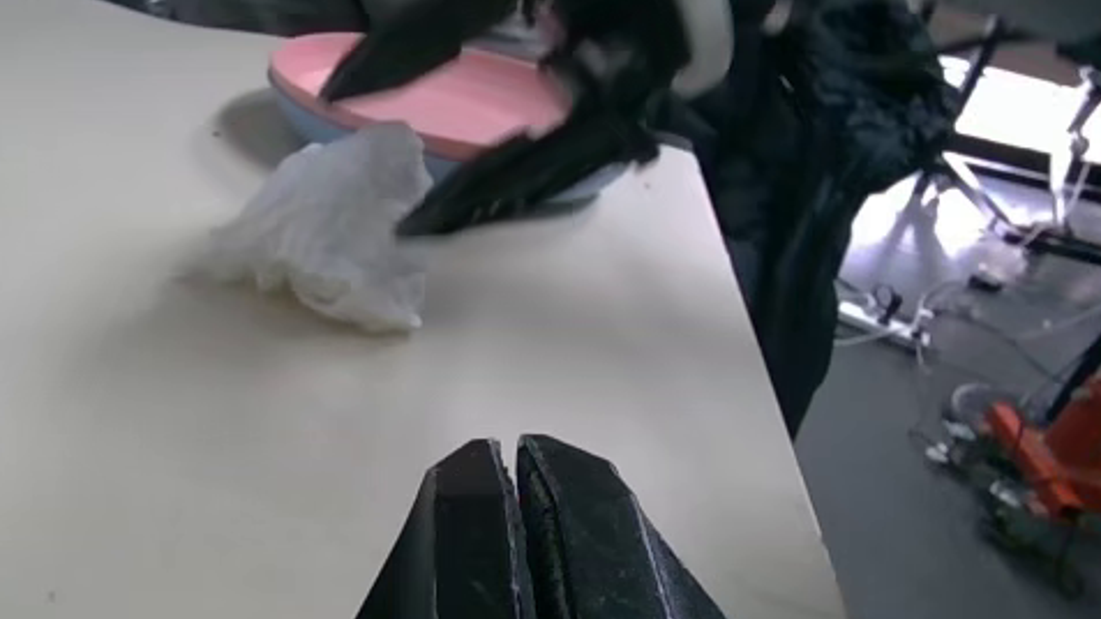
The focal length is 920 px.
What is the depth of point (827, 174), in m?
0.997
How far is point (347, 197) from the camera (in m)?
0.305
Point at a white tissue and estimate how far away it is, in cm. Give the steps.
Location: (315, 234)
Endpoints: (305, 301), (360, 133)
Apparent size = sqrt((360 - 305)**2 + (301 - 133)**2) = 177 px
Actual size ~ 5.9 cm
Depth = focal length * actual size / apparent size = 920 * 5.9 / 177 = 30.7 cm
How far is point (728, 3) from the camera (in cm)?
28.2
